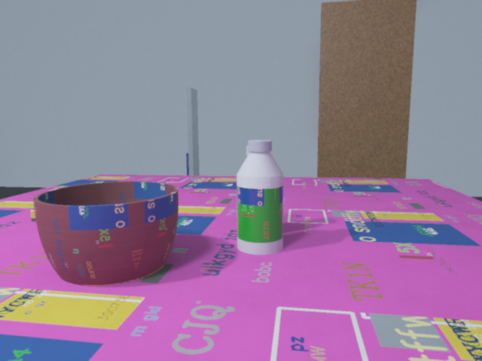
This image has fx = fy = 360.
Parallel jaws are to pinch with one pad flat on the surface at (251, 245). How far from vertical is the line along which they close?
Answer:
90°.
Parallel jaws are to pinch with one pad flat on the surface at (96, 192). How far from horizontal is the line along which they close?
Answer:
1°.
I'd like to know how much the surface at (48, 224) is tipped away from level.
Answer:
88°.
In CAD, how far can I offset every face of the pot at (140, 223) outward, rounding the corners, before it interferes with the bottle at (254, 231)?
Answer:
76 millimetres.
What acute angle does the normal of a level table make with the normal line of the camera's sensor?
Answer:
81°.
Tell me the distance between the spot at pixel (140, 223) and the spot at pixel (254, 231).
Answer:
147 millimetres.
